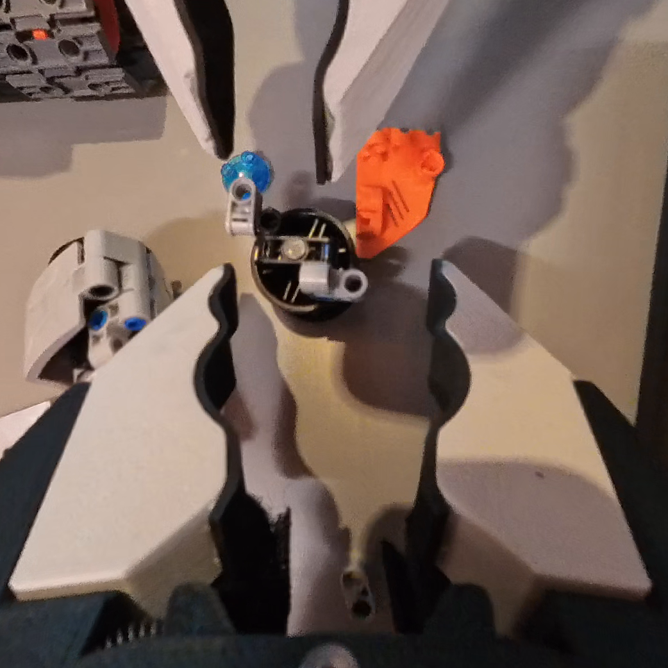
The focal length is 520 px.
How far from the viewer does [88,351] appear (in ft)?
0.452

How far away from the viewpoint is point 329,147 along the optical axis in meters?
0.101

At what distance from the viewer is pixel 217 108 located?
0.101 metres

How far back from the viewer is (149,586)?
0.211 feet

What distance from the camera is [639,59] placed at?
0.526ft

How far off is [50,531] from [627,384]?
148 millimetres

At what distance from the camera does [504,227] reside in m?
0.160

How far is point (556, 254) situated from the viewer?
15.7cm

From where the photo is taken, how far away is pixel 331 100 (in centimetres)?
9.0

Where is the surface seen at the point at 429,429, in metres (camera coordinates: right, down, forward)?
(0.028, 0.028, 0.153)

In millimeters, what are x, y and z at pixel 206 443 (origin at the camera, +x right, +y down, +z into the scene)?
(-20, 17, 80)

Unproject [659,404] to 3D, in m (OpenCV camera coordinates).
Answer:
(0.088, 0.019, 0.140)

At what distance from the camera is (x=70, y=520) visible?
0.069m
